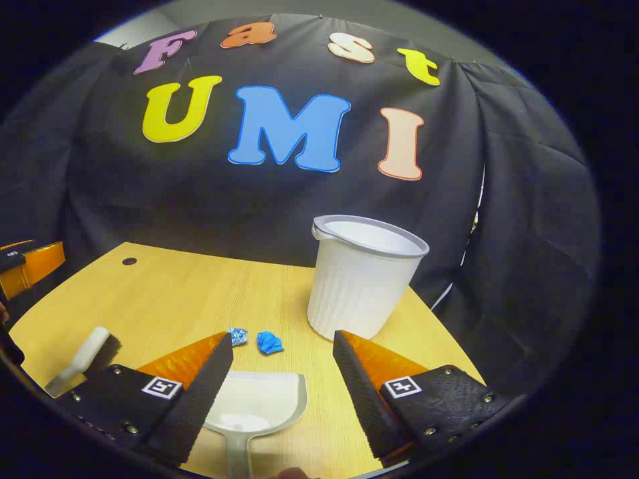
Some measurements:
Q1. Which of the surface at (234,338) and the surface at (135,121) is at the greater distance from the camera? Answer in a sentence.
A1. The surface at (135,121) is farther.

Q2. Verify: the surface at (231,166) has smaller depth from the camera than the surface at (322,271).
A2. No.

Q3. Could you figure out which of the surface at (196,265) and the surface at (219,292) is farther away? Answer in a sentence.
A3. The surface at (196,265), it's more distant.

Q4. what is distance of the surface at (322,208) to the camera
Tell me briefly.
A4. Close to 0.640 m.

